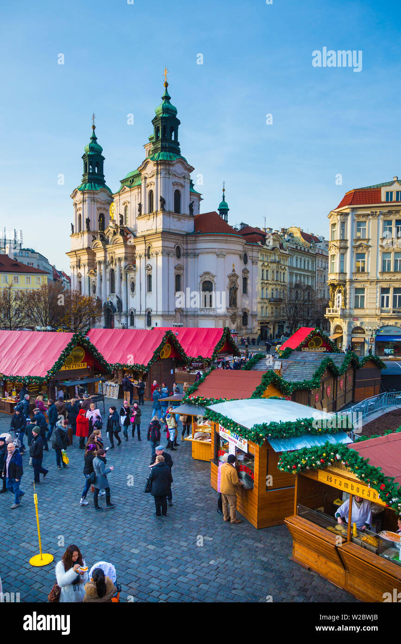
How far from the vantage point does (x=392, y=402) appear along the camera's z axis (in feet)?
72.7

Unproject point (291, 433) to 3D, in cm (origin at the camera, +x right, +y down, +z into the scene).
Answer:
(184, 227, 878)

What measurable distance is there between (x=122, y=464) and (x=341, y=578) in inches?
307

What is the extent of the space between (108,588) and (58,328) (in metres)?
40.7

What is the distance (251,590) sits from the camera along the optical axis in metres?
6.90

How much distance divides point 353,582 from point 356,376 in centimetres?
1740

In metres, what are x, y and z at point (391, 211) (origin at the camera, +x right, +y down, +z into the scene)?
(18.66, -10.83, 42.09)

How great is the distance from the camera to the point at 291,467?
7441 millimetres

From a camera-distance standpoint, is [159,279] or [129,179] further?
[129,179]

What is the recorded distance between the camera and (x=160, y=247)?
185ft

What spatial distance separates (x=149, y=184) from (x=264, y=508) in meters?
55.3

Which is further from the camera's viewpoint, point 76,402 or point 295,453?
point 76,402

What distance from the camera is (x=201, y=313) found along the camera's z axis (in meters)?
57.8

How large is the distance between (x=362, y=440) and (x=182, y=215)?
53.6 m

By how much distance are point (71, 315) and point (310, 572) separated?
147ft

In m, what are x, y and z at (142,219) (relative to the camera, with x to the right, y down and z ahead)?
(-8.03, -14.17, 59.53)

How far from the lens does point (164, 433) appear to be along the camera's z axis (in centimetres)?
1692

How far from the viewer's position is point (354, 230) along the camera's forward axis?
43844 millimetres

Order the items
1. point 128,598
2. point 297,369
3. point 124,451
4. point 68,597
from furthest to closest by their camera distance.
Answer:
point 297,369 → point 124,451 → point 128,598 → point 68,597

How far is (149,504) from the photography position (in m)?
10.3

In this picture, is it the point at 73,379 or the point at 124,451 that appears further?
the point at 73,379

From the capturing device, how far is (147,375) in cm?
2392

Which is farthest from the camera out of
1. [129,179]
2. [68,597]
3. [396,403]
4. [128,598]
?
[129,179]
